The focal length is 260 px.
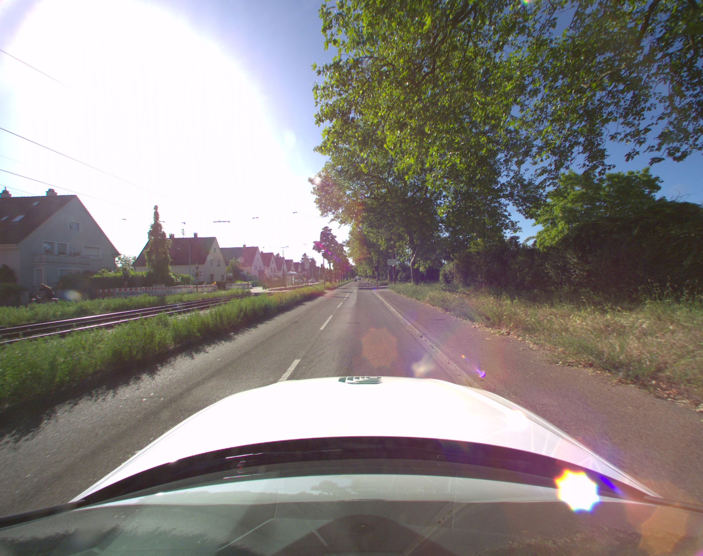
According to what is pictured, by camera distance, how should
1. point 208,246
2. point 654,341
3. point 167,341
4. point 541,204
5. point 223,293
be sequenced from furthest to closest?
point 208,246 → point 223,293 → point 541,204 → point 167,341 → point 654,341

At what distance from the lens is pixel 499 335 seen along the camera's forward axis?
611 cm

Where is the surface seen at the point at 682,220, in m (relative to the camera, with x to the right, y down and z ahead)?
(11.30, -1.92, 9.10)

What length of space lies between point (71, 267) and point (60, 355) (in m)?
34.0

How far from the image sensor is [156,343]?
211 inches

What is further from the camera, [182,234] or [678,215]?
[182,234]

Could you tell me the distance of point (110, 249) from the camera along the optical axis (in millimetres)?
32392

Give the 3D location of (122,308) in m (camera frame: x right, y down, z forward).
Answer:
(-13.16, 1.76, 14.77)

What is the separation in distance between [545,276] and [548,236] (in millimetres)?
26116

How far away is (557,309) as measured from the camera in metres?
6.76

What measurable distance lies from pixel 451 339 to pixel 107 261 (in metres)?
41.7

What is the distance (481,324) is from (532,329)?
5.79 feet

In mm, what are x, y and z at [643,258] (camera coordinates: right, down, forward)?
(10058, -622, 9218)

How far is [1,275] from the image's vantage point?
2327cm

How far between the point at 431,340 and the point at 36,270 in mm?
36934

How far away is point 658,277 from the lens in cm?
855

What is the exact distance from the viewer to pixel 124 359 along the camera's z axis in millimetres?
4538

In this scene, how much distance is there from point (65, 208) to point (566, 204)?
186 ft

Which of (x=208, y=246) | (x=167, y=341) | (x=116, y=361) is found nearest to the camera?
(x=116, y=361)

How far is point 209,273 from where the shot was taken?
53.7 m

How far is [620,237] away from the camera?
32.2 ft

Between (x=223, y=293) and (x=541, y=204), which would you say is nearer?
(x=541, y=204)

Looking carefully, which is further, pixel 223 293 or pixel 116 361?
pixel 223 293
